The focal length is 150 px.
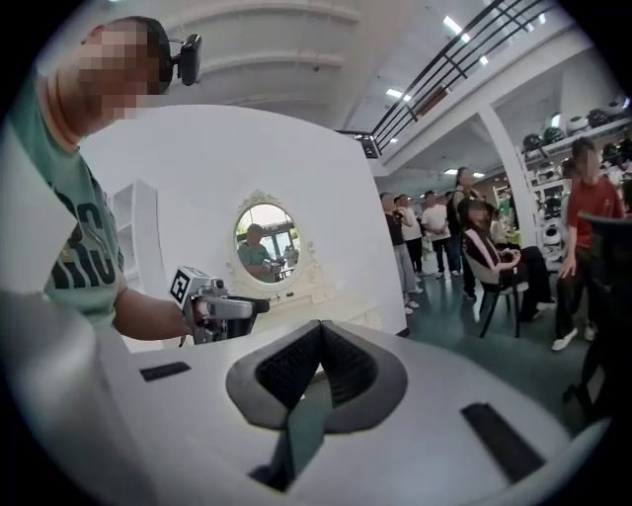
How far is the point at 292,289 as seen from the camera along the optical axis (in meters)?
1.015

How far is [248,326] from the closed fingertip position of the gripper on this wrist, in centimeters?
19.6

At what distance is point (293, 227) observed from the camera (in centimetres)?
106.4

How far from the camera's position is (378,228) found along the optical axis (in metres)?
1.266

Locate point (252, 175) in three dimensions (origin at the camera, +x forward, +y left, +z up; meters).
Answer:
(1.003, 0.500, 0.554)

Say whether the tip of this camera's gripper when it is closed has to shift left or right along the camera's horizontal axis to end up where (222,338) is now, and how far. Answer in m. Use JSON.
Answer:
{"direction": "left", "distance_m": 0.171}

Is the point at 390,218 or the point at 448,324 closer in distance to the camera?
the point at 448,324

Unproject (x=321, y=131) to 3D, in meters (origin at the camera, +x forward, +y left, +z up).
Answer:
(1.200, -0.024, 1.106)

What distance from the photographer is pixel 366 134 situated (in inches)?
131.92

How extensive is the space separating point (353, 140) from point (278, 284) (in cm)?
148.8

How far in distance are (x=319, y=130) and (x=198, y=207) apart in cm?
123.3

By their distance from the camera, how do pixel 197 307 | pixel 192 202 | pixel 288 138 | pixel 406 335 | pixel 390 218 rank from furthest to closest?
pixel 390 218 > pixel 406 335 > pixel 288 138 > pixel 192 202 > pixel 197 307

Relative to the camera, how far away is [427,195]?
7.269 ft

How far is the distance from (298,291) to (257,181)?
0.858 metres

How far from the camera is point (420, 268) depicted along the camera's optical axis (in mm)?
2755

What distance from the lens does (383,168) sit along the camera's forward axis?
3.193 meters

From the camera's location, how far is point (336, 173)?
46.90 inches

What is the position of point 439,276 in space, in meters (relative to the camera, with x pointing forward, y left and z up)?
(2.363, -2.297, -0.517)

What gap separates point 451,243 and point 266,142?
9.909 ft

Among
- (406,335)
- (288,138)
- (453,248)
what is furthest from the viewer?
(453,248)

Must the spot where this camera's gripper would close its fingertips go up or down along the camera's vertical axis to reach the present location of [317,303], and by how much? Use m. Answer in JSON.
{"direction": "down", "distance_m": 0.306}

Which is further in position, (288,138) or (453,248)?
(453,248)

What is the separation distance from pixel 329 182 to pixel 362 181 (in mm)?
335

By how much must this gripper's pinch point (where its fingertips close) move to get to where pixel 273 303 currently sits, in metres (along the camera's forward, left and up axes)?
(0.820, 0.294, -0.308)

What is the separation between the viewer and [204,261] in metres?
0.900

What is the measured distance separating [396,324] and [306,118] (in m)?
6.551
